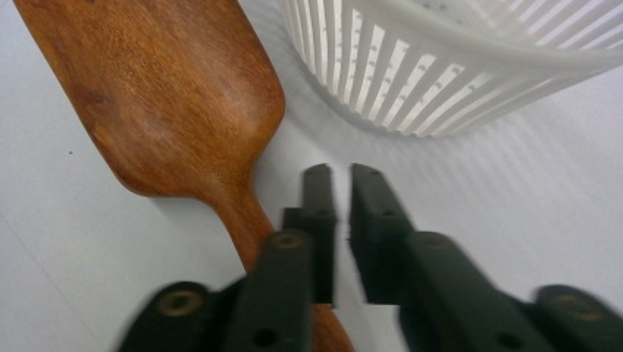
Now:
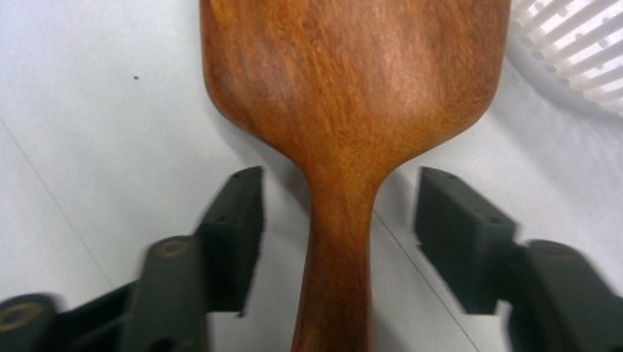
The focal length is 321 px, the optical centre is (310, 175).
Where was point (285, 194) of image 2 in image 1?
[177, 220]
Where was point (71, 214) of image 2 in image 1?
[35, 253]
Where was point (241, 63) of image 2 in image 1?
[106, 146]
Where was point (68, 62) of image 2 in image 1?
[25, 147]
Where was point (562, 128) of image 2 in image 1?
[369, 145]
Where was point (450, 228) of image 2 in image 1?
on the gripper
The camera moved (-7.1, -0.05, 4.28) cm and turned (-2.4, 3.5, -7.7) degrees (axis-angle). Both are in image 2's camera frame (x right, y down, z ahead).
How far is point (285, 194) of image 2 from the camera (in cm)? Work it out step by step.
Match in image 1: (177, 220)
Lens distortion: small
With the camera's turn undone = (177, 220) rotated by (2.4, -3.5, 7.7) degrees = (150, 188)
Shift in x = 150 - 285 = -135 px
Pixels from centre = 150 - 310 = -160 px
Depth = (focal length * move right - pixels from centre * move ahead) / shift = (321 * (-7.1) - (-160) * 4.28) / (-135) = (-2279.1 - (-684.8)) / (-135) = -1594.3 / (-135) = 11.8 cm
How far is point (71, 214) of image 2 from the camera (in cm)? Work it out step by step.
Match in image 1: (35, 253)
Lens distortion: small
With the camera's turn undone = (35, 253) rotated by (2.4, -3.5, 7.7) degrees = (-6, 202)
Shift in x = -6 - 71 = -77 px
Pixels from centre = -6 - 310 = -316 px
Depth = (focal length * move right - pixels from centre * move ahead) / shift = (321 * (-7.1) - (-316) * 4.28) / (-77) = (-2279.1 - (-1352.48)) / (-77) = -926.62 / (-77) = 12.0 cm
